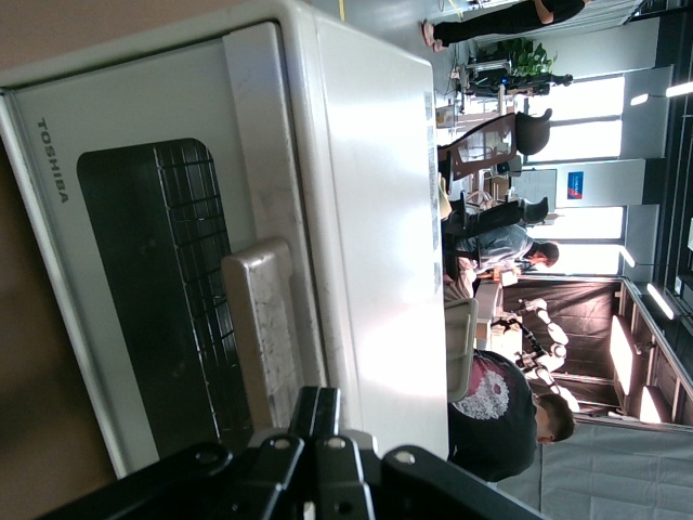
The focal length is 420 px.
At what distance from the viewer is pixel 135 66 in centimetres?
17.2

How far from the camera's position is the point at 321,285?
0.162 meters

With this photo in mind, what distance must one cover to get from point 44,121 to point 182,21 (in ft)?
0.374

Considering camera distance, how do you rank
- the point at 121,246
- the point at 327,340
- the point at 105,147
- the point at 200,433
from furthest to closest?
the point at 200,433 → the point at 121,246 → the point at 105,147 → the point at 327,340

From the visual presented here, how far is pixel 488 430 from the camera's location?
5.182 feet

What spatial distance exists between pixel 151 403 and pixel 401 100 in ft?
0.808

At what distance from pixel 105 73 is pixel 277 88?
0.309ft

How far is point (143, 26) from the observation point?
321 mm

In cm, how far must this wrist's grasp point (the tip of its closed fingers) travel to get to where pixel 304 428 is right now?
3.7

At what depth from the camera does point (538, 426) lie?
1561mm

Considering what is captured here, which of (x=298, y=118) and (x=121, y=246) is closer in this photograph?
(x=298, y=118)

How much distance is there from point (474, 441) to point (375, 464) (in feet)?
5.547

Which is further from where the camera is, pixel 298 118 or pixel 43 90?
pixel 43 90

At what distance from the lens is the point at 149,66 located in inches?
6.64

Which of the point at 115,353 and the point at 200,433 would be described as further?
the point at 200,433

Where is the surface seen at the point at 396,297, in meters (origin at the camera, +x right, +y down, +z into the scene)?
(0.026, 0.021, 0.235)

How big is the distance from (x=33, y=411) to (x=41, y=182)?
141 millimetres

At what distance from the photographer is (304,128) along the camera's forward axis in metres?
0.147

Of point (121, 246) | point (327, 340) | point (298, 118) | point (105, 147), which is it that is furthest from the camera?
point (121, 246)

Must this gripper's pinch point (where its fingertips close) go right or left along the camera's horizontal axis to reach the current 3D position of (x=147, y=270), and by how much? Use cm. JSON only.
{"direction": "left", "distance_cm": 11.0}

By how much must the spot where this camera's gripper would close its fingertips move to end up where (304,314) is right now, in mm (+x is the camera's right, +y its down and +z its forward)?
(-9, -32, 9)

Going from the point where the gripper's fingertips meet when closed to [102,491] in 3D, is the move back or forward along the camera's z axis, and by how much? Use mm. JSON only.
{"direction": "back", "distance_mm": 67}

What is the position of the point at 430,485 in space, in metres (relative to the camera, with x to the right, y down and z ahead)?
(0.017, 0.049, 0.091)

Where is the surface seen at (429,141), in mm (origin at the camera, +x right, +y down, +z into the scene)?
(55, -85, 296)

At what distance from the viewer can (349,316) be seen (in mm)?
176

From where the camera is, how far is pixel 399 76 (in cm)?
23.0
